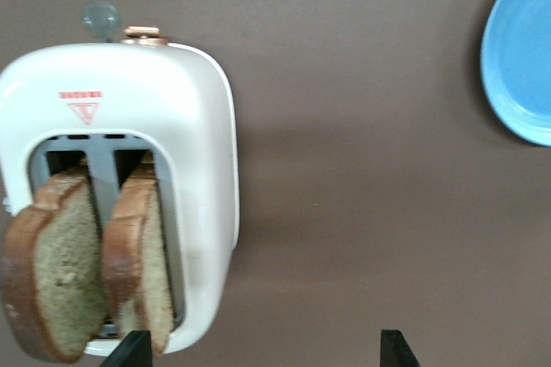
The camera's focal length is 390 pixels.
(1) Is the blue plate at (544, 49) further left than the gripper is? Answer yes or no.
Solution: No
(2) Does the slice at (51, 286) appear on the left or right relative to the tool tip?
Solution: Hmm, left.
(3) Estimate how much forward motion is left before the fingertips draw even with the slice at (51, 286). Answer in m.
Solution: 0.050 m in the pointing direction.
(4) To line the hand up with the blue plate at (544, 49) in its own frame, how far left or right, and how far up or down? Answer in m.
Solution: Go 0.261 m right and 0.183 m up.
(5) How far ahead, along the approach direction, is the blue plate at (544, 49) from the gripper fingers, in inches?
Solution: It's 9.2 in.
